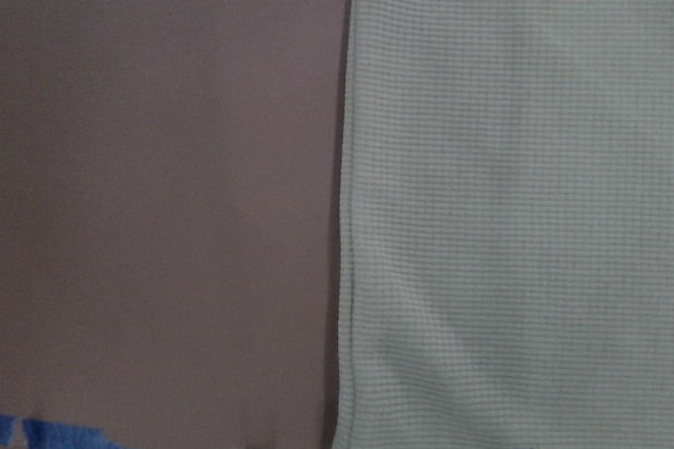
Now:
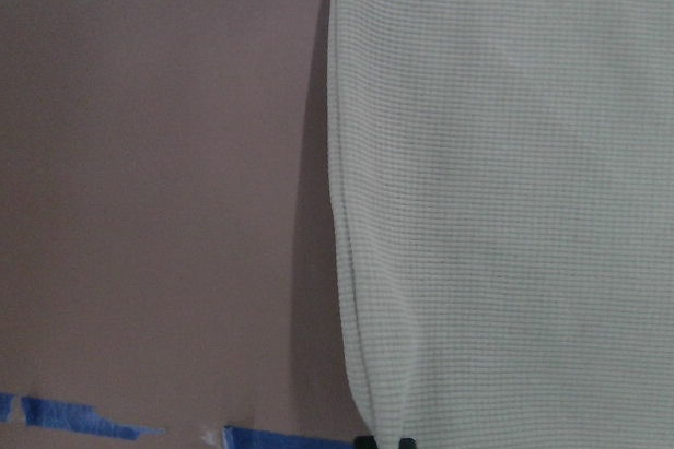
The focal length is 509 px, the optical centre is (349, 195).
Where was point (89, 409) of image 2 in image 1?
[95, 433]
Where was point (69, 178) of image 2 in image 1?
[75, 183]
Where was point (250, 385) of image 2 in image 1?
[269, 409]
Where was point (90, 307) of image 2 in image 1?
[96, 322]
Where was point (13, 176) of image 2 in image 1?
[17, 181]
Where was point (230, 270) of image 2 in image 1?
[247, 282]
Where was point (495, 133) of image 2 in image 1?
[540, 127]
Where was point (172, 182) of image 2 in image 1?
[184, 186]
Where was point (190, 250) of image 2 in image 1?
[204, 260]
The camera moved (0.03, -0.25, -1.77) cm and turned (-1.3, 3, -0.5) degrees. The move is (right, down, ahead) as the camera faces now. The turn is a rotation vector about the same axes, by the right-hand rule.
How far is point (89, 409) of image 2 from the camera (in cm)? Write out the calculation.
Same point in image 1: (95, 433)
Lens distortion: small
Without the rotation = (95, 433) rotated by (1.3, -3, 0.5) degrees = (62, 423)
Shift in x = 62 - 89 = -27 px
Pixels from centre = 62 - 349 = -287 px
Depth = (focal length × move right - pixels from centre × move ahead) / shift = (509 × 0.03 - (-287) × (-1.77)) / (-27) = (15.27 - 507.99) / (-27) = -492.72 / (-27) = 18.2 cm
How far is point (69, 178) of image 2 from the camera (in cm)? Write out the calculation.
Same point in image 1: (75, 183)
Lens distortion: small
Without the rotation = (75, 183) rotated by (1.3, -3, 0.5) degrees = (40, 168)
Shift in x = 40 - 69 = -29 px
Pixels from centre = 40 - 349 = -309 px
Depth = (focal length × move right - pixels from centre × move ahead) / shift = (509 × 0.03 - (-309) × (-1.77)) / (-29) = (15.27 - 546.93) / (-29) = -531.66 / (-29) = 18.3 cm
